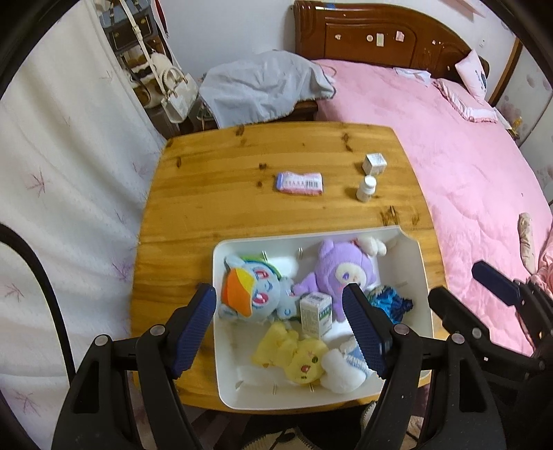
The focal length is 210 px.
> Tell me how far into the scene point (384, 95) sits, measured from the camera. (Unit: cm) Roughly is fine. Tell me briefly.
The distance between the lens and point (384, 95) is 74 cm.
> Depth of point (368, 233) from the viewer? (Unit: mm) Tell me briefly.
The distance between the lens and point (368, 233) is 291 mm.
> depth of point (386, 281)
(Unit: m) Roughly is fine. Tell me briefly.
The camera is separated from point (386, 281) by 0.34 m.
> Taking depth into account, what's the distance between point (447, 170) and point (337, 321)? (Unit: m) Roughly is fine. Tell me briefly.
The estimated distance from point (337, 321) to point (447, 170) is 0.71 m.
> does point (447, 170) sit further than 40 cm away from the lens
yes
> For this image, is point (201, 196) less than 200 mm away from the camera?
no
